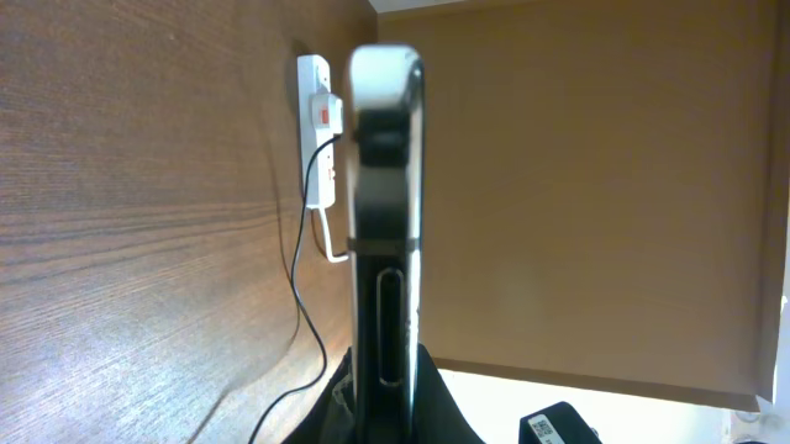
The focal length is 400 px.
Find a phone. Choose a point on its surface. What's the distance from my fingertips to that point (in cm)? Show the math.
Where the fingertips would meet: pixel (391, 364), depth ≈ 9.5 cm
Phone: pixel (385, 67), depth ≈ 5.4 cm
Forward = object depth - fingertip depth = 5.4 - 9.5 = -4.1 cm
Right of the fingertips ≈ 0.0 cm
Down from the fingertips ≈ -5.5 cm
Straight-line distance = sqrt(forward^2 + right^2 + down^2) = sqrt((-4.1)^2 + 0.0^2 + (-5.5)^2) = 6.9 cm
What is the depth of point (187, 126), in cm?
34.2
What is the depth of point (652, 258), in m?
0.776
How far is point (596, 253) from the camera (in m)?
0.800
